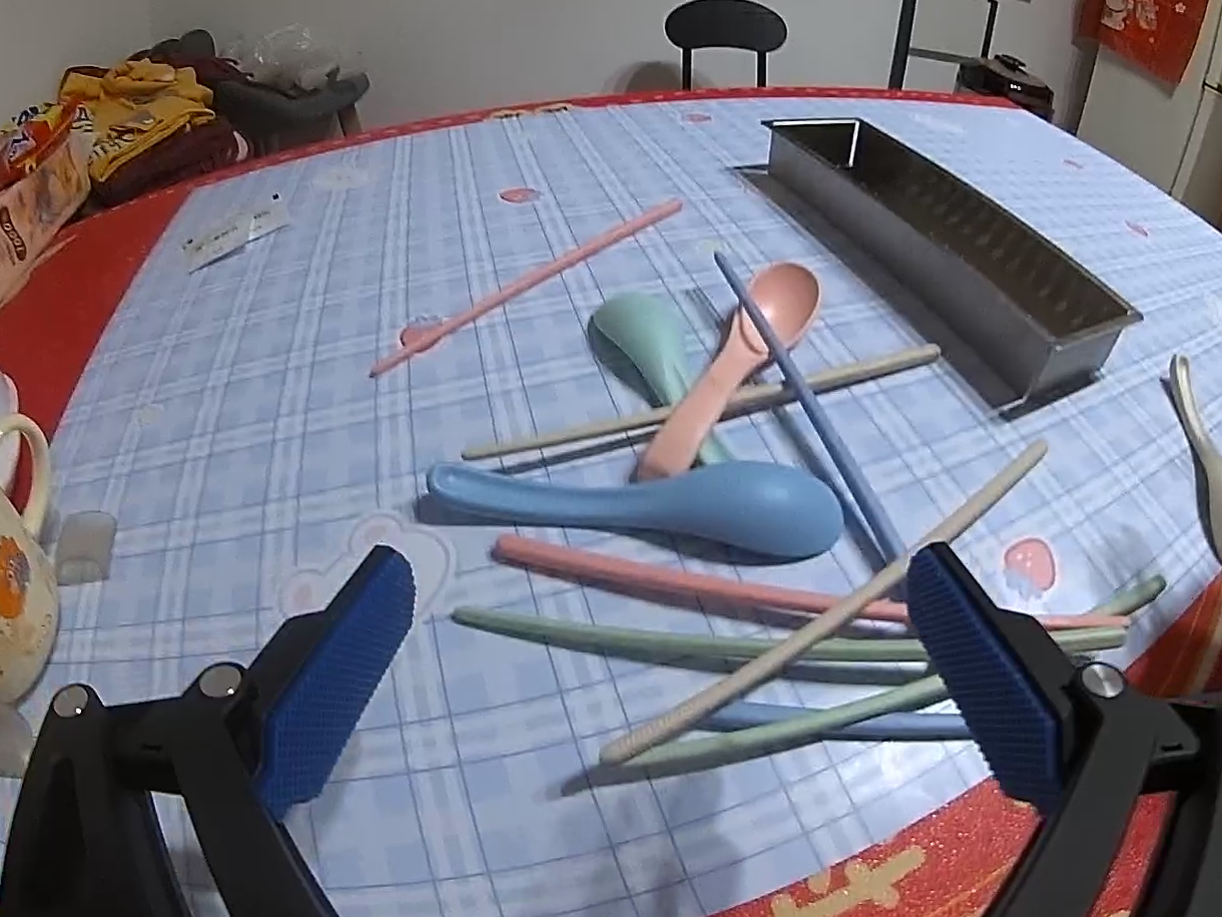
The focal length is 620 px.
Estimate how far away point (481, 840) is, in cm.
13.0
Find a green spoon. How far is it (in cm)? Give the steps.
Position in the image: (637, 333)
Endpoints: (620, 376), (677, 311)
Apparent size = sqrt((677 - 620)^2 + (376 - 311)^2) = 86 px
Physical size: about 4.0 cm
Depth = focal length * physical size / apparent size = 620 * 4.0 / 86 = 28.8 cm
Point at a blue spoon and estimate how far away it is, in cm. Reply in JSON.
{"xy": [770, 509], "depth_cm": 20.2}
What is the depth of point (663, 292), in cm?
32.4
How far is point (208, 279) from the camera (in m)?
0.332
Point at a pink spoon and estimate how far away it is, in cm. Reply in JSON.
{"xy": [787, 292], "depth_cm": 29.8}
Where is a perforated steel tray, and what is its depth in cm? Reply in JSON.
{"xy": [1043, 347], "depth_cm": 24.8}
